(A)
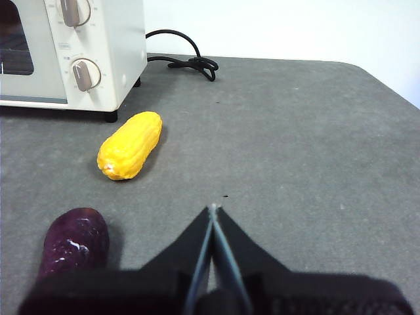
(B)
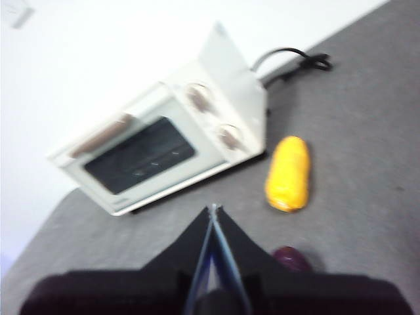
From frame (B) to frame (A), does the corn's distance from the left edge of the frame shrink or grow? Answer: Shrink
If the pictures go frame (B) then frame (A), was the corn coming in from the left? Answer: No
